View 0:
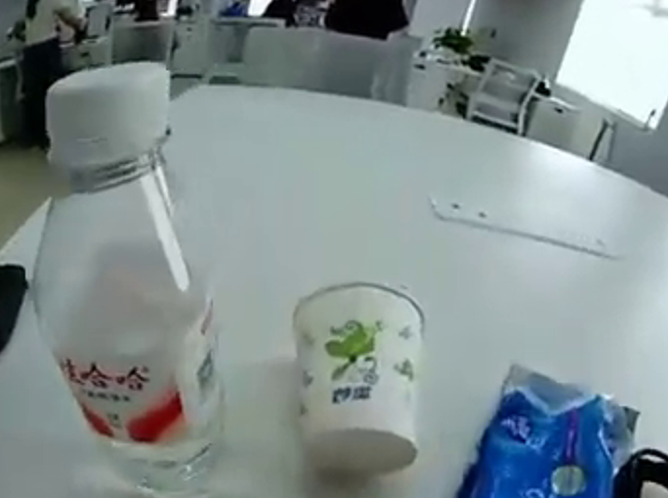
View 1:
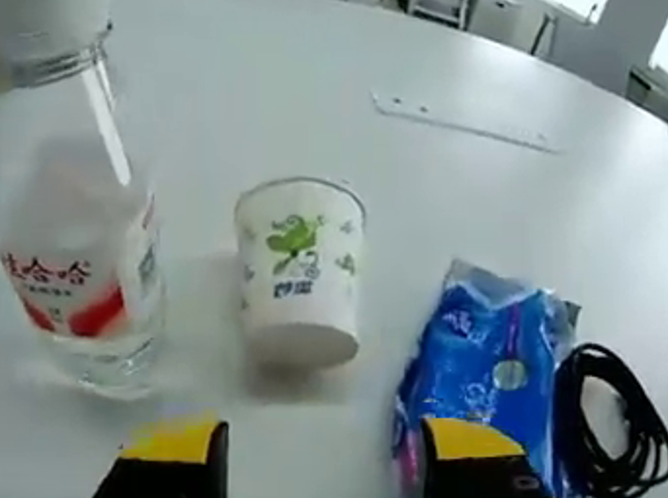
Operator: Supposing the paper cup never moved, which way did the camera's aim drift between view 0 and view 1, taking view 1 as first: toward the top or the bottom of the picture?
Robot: the top
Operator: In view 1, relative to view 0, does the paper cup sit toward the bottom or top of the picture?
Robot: top
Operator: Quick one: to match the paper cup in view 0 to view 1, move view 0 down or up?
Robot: up
